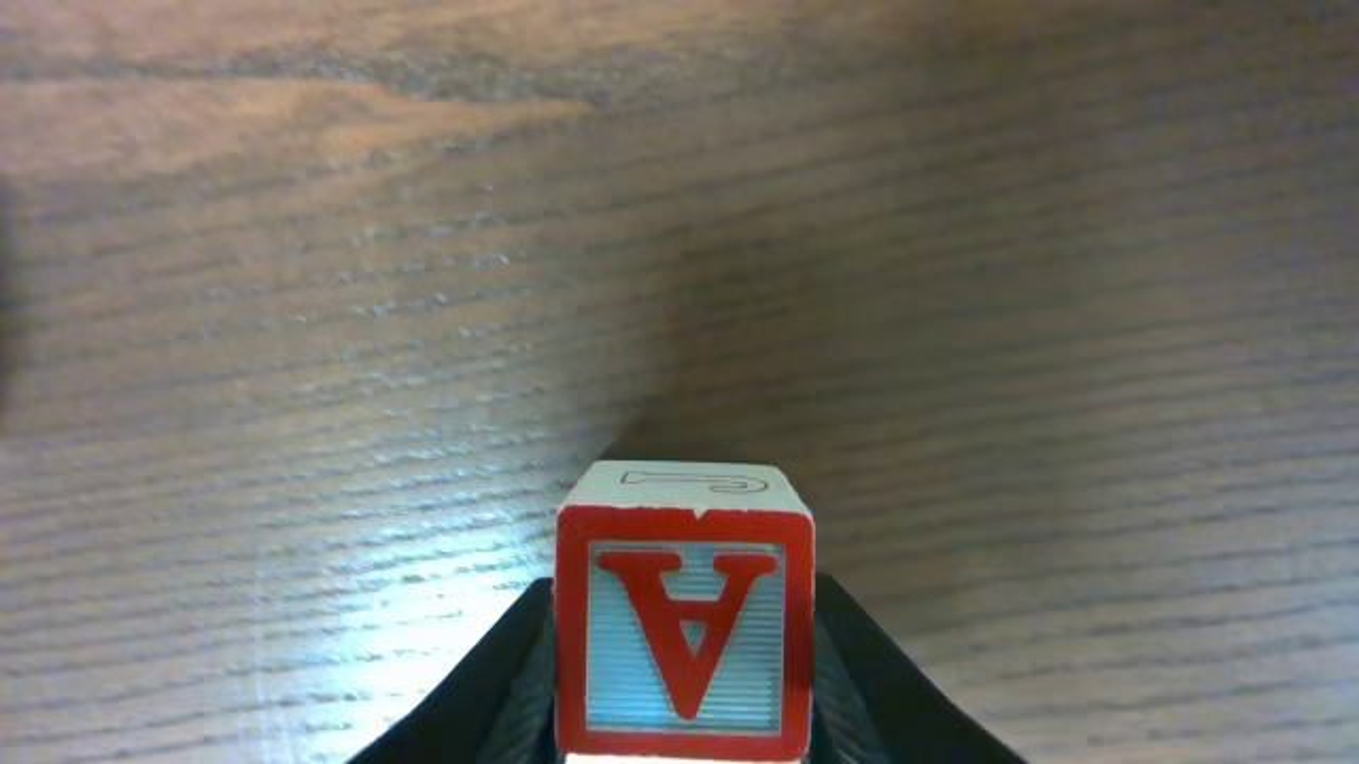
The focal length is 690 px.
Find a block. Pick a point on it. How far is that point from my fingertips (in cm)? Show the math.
Where the fingertips would meet: pixel (671, 632), depth ≈ 9.5 cm
Block: pixel (686, 550), depth ≈ 7.8 cm
Ahead = object depth - fingertip depth = 7.8 - 9.5 = -1.7 cm
Right of the fingertips ≈ 0.2 cm
Down from the fingertips ≈ -1.6 cm
Straight-line distance = √(ahead² + right² + down²) = √((-1.7)² + 0.2² + (-1.6)²) = 2.3 cm
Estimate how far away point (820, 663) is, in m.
0.07
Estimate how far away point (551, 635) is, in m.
0.08
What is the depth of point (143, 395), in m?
0.11
